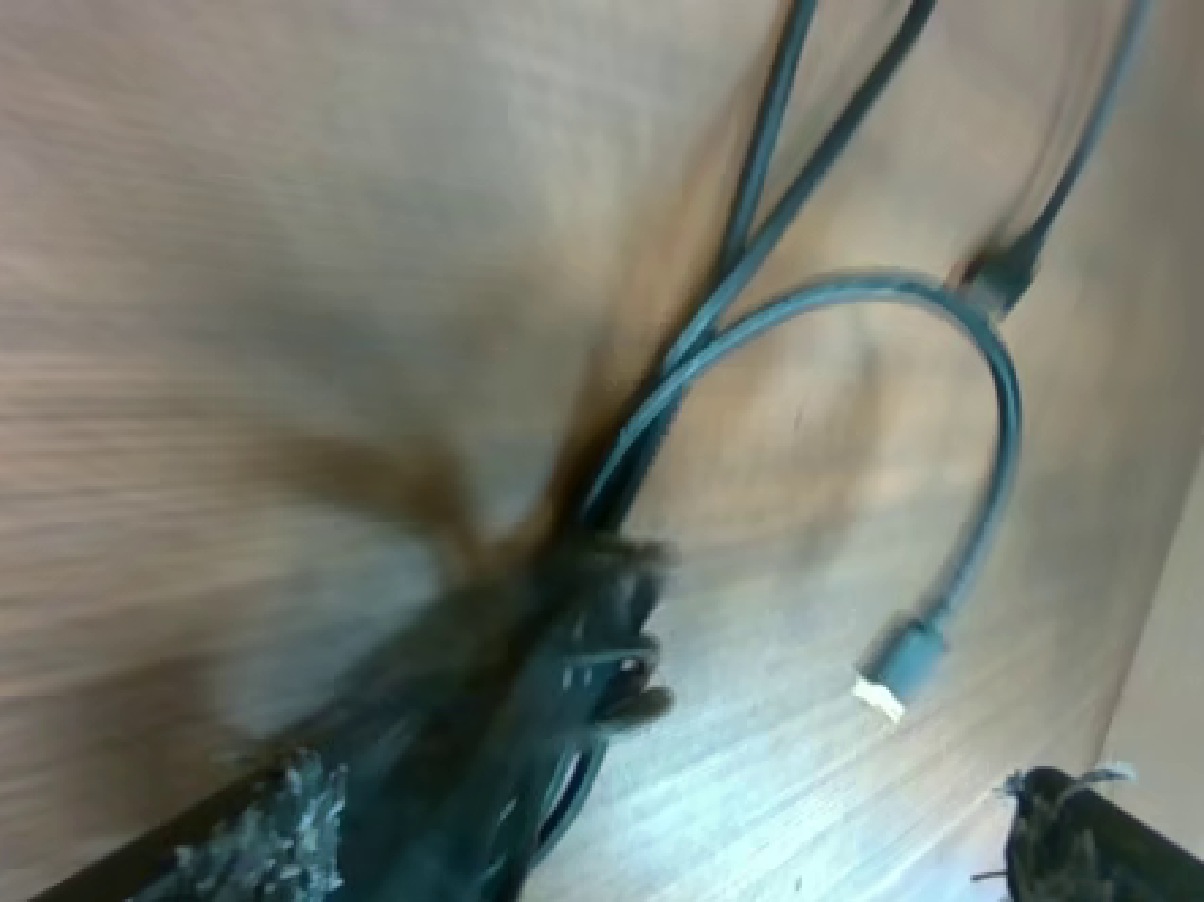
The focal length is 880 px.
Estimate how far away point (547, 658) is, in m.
0.190
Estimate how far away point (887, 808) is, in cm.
43.9
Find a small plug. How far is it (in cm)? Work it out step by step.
Pixel: (895, 669)
Opposite edges: (871, 704), (927, 624)
Size in the image = √((927 − 871)² + (704 − 624)²) = 98 px
Real size ≈ 4.3 cm
Distance = focal length × real size / size in the image = 880 × 4.3 / 98 = 38.6 cm
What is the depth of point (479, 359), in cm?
17.5
